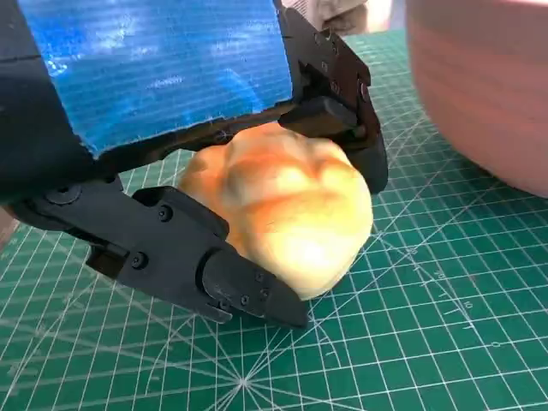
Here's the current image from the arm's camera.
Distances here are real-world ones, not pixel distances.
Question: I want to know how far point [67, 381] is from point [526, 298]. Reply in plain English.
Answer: Around 16.9 centimeters, point to point.

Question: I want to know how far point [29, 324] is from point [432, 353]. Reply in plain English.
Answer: Around 15.6 centimeters, point to point.

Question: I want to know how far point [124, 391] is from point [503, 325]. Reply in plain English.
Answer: Around 13.3 centimeters, point to point.

